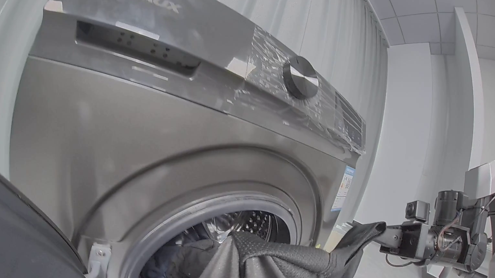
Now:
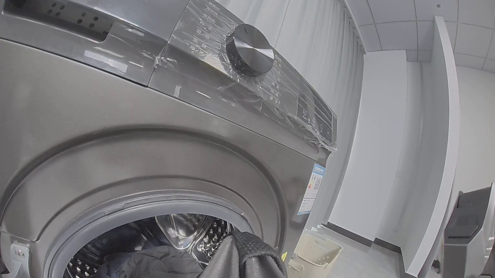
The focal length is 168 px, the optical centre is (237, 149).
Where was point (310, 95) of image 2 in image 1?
[343, 106]
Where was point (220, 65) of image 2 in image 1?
[280, 94]
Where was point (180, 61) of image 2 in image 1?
[252, 92]
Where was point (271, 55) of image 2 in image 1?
[316, 83]
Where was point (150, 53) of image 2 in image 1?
[230, 87]
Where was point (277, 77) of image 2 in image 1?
[319, 96]
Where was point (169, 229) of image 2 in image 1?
[210, 225]
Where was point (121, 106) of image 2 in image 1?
[208, 130]
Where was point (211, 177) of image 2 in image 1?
[268, 180]
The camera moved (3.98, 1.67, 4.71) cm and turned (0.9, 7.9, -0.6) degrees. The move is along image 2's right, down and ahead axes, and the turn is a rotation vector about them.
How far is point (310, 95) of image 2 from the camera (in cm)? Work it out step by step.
In image 1: (343, 106)
Lens distortion: too large to triangulate
Estimated depth ~ 26.6 cm
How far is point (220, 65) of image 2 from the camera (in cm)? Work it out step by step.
In image 1: (280, 94)
Lens distortion: too large to triangulate
Estimated depth ~ 14.8 cm
